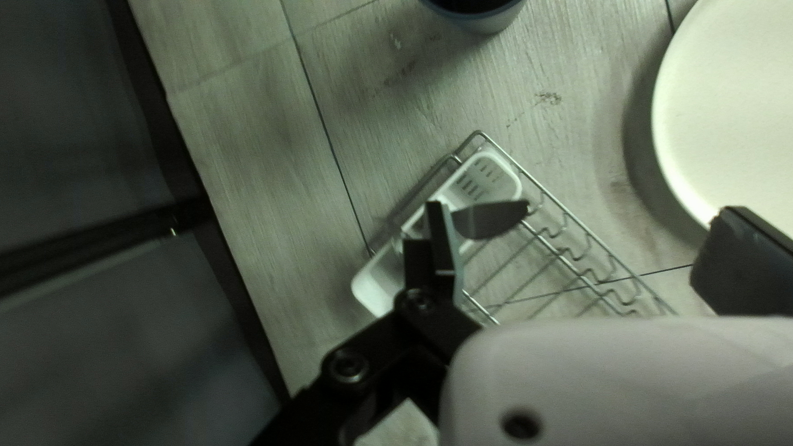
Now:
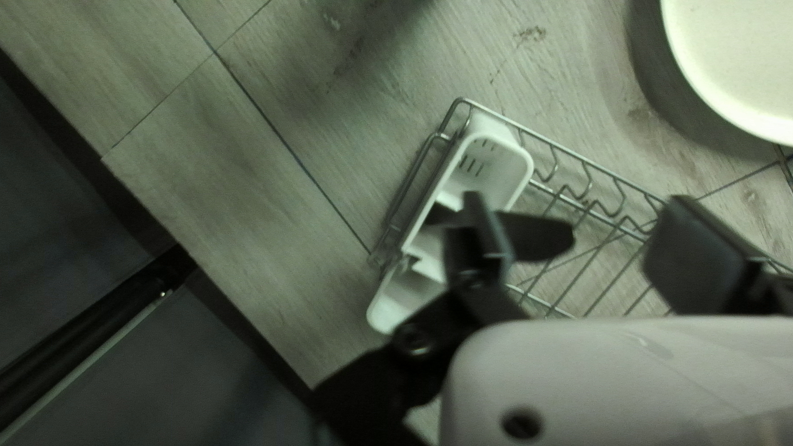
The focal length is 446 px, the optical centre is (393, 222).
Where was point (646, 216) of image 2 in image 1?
[606, 275]
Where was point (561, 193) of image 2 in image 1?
[541, 234]
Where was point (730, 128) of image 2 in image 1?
[690, 219]
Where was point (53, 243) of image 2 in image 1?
[99, 155]
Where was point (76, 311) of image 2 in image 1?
[98, 218]
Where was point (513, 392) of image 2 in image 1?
on the gripper
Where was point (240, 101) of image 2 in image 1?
[300, 83]
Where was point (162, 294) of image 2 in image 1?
[173, 233]
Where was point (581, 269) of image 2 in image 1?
[541, 307]
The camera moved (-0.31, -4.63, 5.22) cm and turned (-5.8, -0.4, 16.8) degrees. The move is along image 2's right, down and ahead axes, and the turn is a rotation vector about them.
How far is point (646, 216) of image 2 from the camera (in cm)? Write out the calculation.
Same point in image 1: (606, 275)
Lens distortion: small
With the camera's turn undone = (606, 275) rotated by (5.8, 0.4, -16.8) degrees = (610, 166)
Parallax in y = 166 − 216 = -50 px
Pixels from centre = 166 − 222 = -56 px
Depth = (focal length × move down − pixels from centre × move ahead) ÷ parallax = (446 × (-4.63) − (-56) × 5.22) ÷ (-50) = (-2064.98 − (-292.32)) ÷ (-50) = -1772.66 ÷ (-50) = 35.5 cm
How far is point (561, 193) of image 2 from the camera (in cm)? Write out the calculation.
Same point in image 1: (541, 234)
Lens distortion: small
With the camera's turn undone = (541, 234) rotated by (5.8, 0.4, -16.8) degrees = (536, 145)
Parallax in y = 145 − 193 = -48 px
Pixels from centre = 145 − 222 = -77 px
Depth = (focal length × move down − pixels from centre × move ahead) ÷ parallax = (446 × (-4.63) − (-77) × 5.22) ÷ (-48) = (-2064.98 − (-401.94)) ÷ (-48) = -1663.04 ÷ (-48) = 34.6 cm
